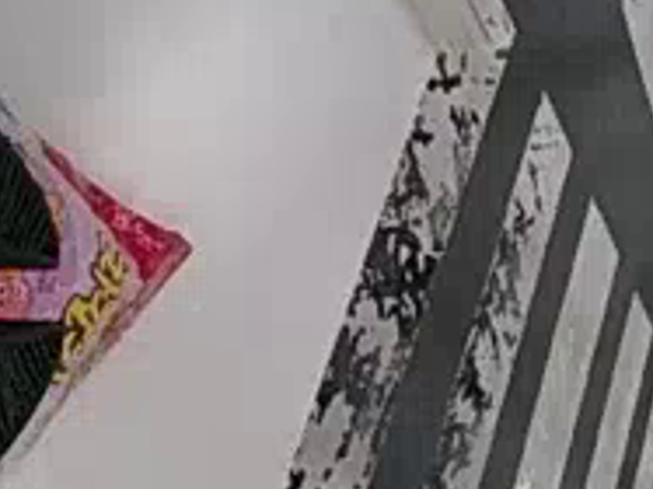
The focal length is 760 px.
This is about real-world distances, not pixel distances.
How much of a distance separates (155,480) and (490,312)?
2289 millimetres

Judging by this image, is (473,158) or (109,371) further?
(473,158)

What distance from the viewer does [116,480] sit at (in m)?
0.41

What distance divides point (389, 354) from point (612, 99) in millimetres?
2033

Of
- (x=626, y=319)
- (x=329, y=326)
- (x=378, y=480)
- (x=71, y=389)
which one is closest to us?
(x=71, y=389)

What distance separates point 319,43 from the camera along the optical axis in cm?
52.6

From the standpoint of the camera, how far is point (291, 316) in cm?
51.9

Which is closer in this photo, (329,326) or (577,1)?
(329,326)

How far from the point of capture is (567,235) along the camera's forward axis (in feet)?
10.33

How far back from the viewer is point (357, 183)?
0.57 metres

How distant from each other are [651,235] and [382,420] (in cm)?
274.3

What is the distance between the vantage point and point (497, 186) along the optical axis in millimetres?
2570

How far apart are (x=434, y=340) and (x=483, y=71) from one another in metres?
0.85

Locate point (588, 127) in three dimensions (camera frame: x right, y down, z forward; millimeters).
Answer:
(1090, -486, 3245)

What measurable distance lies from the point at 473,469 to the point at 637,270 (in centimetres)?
198.0

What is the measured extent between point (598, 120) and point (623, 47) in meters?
0.46

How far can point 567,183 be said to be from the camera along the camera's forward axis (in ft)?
10.16

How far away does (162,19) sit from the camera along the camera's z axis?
416 mm

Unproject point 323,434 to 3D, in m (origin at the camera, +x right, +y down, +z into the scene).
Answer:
(-0.011, 0.476, 1.870)

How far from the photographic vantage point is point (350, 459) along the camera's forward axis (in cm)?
197.6

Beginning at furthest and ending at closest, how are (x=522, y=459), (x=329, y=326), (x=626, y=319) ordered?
(x=626, y=319) > (x=522, y=459) > (x=329, y=326)

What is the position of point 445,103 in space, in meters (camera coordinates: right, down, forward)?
(0.340, -0.408, 2.242)

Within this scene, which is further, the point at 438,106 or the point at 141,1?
the point at 438,106
